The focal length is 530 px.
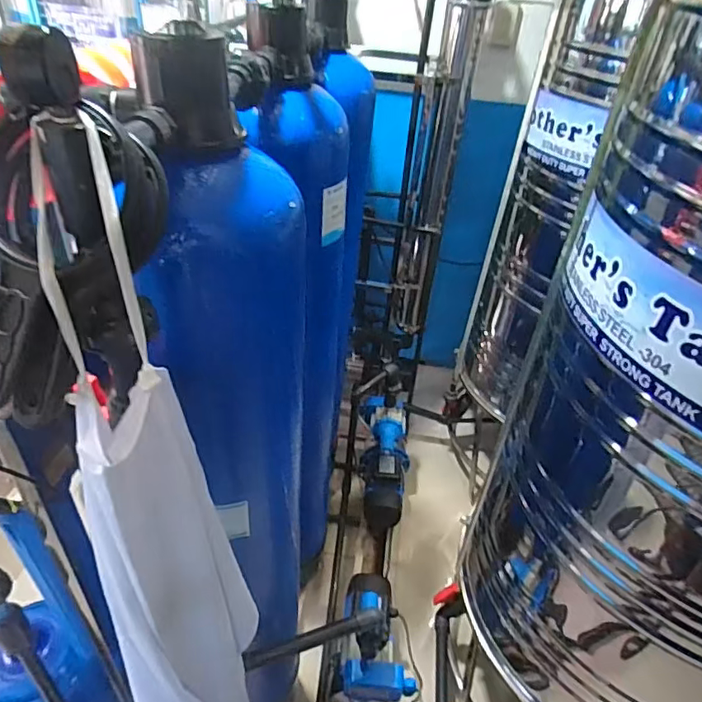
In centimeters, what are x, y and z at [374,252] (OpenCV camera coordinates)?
(9.0, -38.2, 208.3)

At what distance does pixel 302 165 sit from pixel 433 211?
1053 millimetres

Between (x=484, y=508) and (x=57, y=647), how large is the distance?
1.015 meters

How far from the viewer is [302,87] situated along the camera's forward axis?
0.849m

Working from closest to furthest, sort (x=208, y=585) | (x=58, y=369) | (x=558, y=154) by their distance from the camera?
1. (x=58, y=369)
2. (x=208, y=585)
3. (x=558, y=154)

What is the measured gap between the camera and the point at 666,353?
2.182 feet

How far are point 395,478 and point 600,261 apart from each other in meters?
1.218

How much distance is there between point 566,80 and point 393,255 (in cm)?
82.8

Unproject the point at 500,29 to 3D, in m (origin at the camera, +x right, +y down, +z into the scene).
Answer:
(0.512, -1.103, 1.845)

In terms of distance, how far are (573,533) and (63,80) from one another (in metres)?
0.971

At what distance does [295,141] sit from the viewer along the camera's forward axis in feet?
2.734

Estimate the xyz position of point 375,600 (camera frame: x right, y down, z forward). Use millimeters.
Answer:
(65, 657, 1385)

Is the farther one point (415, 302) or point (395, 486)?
point (415, 302)

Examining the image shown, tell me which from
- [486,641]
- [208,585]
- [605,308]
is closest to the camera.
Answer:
[208,585]

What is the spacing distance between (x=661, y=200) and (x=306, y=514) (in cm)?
117.4

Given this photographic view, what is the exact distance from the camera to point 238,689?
851 millimetres

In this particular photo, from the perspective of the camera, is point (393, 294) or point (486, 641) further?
point (393, 294)

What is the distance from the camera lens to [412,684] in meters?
1.207

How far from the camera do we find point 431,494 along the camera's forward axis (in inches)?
87.02

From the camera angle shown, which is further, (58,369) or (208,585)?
(208,585)

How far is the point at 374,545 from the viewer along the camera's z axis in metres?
1.853

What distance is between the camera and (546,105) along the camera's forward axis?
56.28 inches

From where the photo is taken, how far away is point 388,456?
183.3 centimetres
